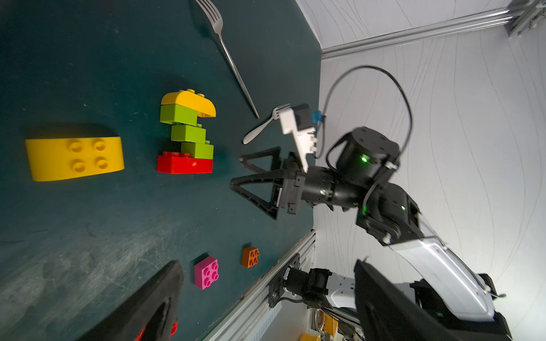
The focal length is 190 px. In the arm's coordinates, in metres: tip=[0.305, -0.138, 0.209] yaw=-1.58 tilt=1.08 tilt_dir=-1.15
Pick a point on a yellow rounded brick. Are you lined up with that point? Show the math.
Yellow rounded brick: pixel (61, 159)
Spot straight below the gripper: (101, 208)
Offset right in the image ~ -0.029 m
Offset up in the image ~ 0.050 m
Image right, in the arm's axes = (cos(yaw), sin(yaw)) = (cos(-1.58), sin(-1.58)) = (-0.009, -1.000)
Image up, in the arm's axes = (-sin(yaw), cos(yaw)) = (1.000, -0.009)
Move = offset right * image right + offset up * image up = -0.029 * (-0.009, -1.000) + 0.050 * (1.000, -0.009) = (0.050, 0.029) m
Goal = tip + move = (0.305, -0.138) + (0.050, 0.029) = (0.355, -0.109) m
Distance to move = sqrt(0.050**2 + 0.029**2) = 0.058 m
Lined up (within 0.02 m)? 0.058 >= 0.02, so no
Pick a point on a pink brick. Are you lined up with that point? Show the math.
Pink brick: pixel (205, 270)
Spot straight below the gripper: (101, 208)
Offset right in the image ~ 0.114 m
Offset up in the image ~ -0.121 m
Image right, in the arm's axes = (cos(yaw), sin(yaw)) = (cos(-1.58), sin(-1.58)) = (-0.009, -1.000)
Image up, in the arm's axes = (-sin(yaw), cos(yaw)) = (1.000, -0.009)
Move = offset right * image right + offset up * image up = 0.114 * (-0.009, -1.000) + (-0.121) * (1.000, -0.009) = (-0.122, -0.113) m
Goal = tip + move = (0.305, -0.138) + (-0.122, -0.113) = (0.183, -0.251) m
Distance to move = sqrt((-0.122)**2 + (-0.113)**2) = 0.166 m
Lined up (within 0.02 m)? 0.166 >= 0.02, so no
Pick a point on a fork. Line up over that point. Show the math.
Fork: pixel (211, 12)
Spot straight below the gripper: (101, 208)
Offset right in the image ~ 0.138 m
Offset up in the image ~ 0.243 m
Image right, in the arm's axes = (cos(yaw), sin(yaw)) = (cos(-1.58), sin(-1.58)) = (-0.009, -1.000)
Image up, in the arm's axes = (-sin(yaw), cos(yaw)) = (1.000, -0.009)
Move = offset right * image right + offset up * image up = 0.138 * (-0.009, -1.000) + 0.243 * (1.000, -0.009) = (0.242, -0.140) m
Goal = tip + move = (0.305, -0.138) + (0.242, -0.140) = (0.547, -0.278) m
Distance to move = sqrt(0.242**2 + (-0.140)**2) = 0.280 m
Lined up before moving (within 0.02 m)? 0.280 >= 0.02, so no
